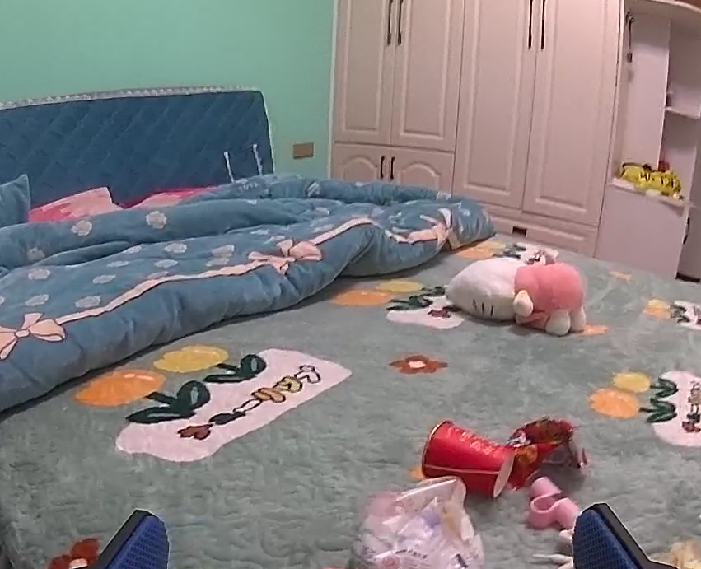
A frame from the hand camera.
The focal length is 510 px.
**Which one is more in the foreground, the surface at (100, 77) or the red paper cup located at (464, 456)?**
the red paper cup located at (464, 456)

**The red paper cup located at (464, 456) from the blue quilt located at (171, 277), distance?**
62.1 cm

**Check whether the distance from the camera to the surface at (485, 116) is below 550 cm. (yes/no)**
yes

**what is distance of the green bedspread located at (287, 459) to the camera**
53.9 cm

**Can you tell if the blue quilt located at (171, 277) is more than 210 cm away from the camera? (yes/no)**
no

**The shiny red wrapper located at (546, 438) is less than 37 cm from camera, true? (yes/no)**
no

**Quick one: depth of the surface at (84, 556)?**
38.7 cm

